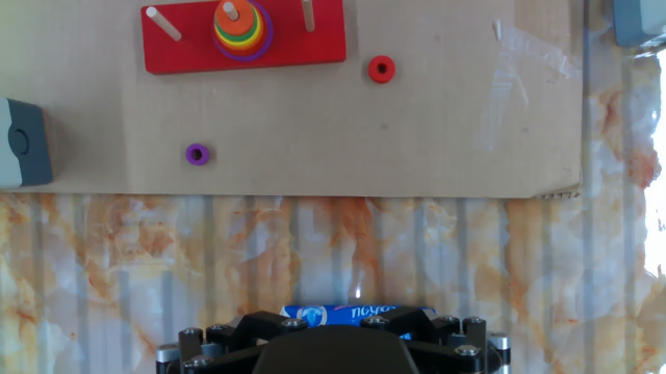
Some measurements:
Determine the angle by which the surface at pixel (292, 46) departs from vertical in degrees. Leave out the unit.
89
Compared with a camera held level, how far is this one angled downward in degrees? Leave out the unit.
87
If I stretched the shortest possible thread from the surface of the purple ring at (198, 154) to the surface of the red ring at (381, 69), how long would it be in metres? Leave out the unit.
0.16
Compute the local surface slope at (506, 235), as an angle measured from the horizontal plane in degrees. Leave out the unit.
0
